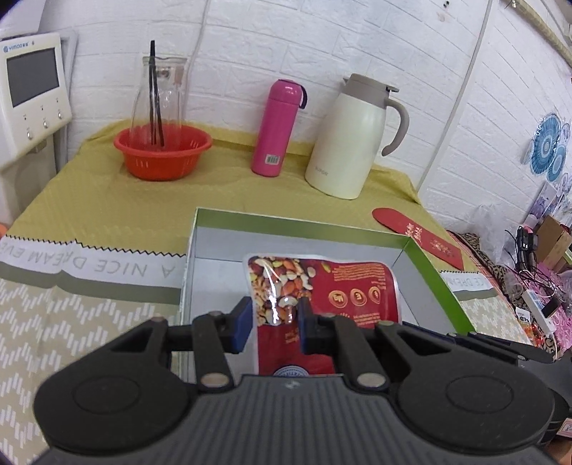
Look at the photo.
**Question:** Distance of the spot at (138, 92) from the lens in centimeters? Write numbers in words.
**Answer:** thirty-two centimetres

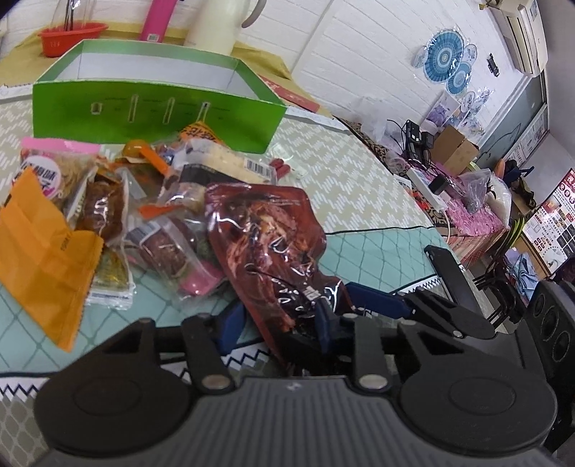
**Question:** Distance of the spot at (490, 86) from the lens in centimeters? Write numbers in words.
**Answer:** one hundred twenty-one centimetres

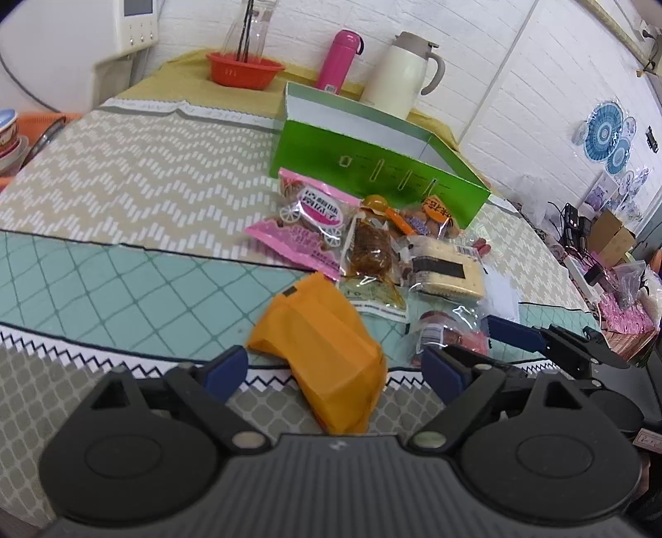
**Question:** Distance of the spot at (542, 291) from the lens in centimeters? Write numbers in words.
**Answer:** thirty-nine centimetres

